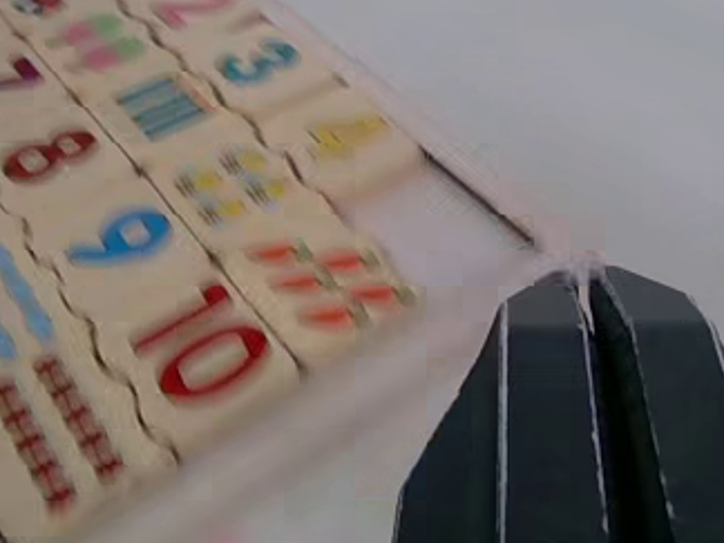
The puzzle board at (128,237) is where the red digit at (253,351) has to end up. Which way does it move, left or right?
left
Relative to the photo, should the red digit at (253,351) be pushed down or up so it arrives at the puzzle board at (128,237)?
up
